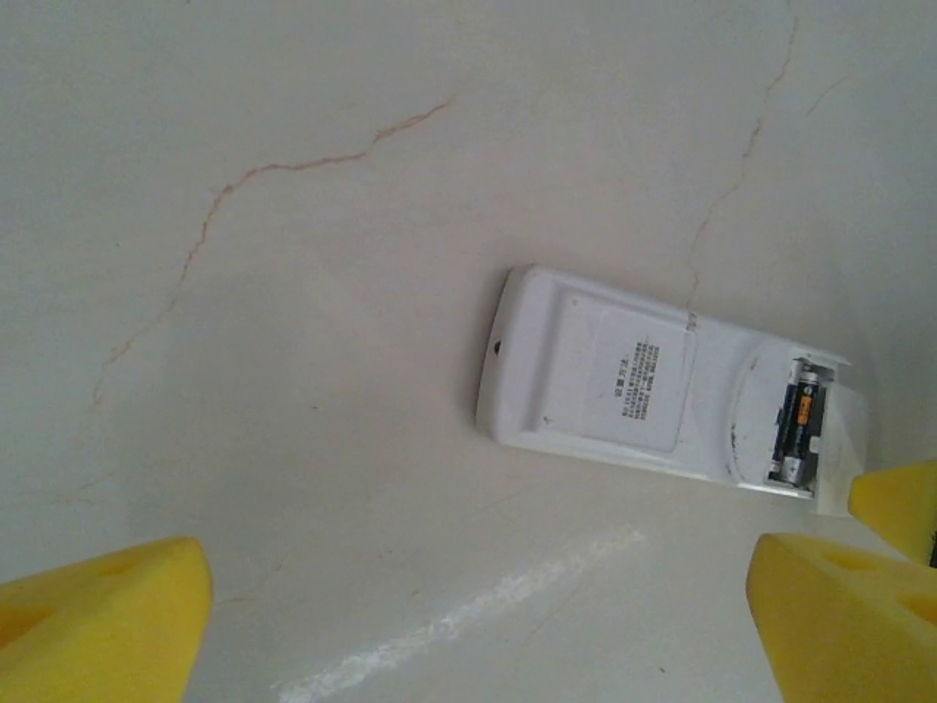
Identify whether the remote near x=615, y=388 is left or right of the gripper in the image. right
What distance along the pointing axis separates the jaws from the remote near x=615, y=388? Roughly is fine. 9 cm
